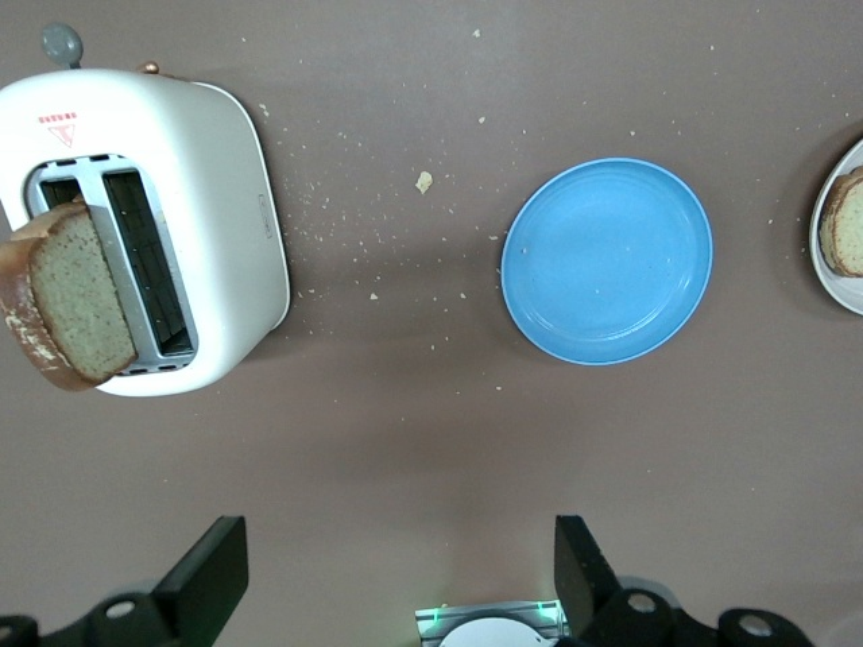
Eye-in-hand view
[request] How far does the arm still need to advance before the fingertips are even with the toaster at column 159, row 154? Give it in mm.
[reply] 177
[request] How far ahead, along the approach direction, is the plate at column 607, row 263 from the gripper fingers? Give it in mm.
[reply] 352
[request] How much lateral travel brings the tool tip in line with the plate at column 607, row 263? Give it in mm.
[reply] right 176
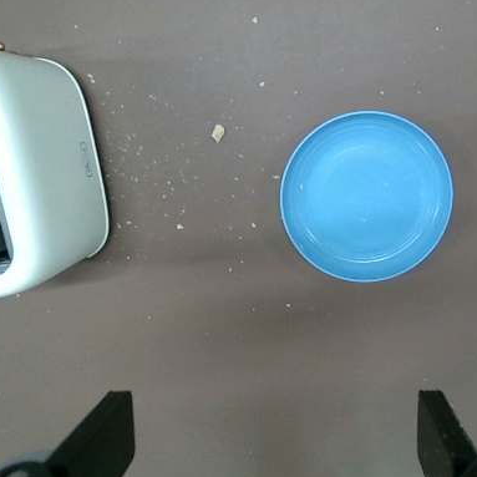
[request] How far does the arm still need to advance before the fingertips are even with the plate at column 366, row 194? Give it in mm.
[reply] 412
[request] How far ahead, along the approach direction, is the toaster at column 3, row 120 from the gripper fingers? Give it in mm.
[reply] 249
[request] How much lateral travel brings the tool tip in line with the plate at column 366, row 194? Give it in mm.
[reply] right 79
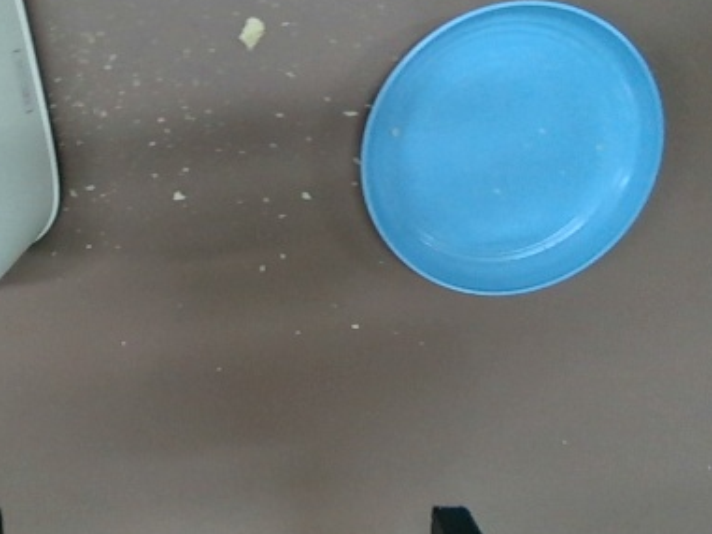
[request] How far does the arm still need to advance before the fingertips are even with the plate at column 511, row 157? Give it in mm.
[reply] 340
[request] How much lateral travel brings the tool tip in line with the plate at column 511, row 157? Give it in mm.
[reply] right 177
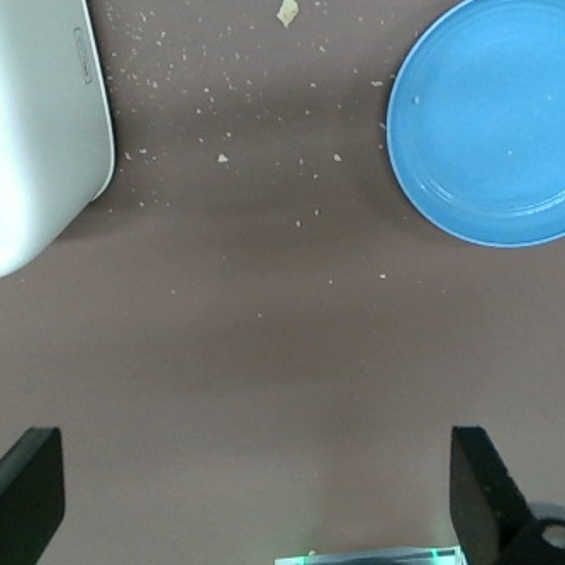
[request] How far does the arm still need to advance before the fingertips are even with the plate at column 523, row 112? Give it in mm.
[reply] 340
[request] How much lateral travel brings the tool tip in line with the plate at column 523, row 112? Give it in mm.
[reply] right 177
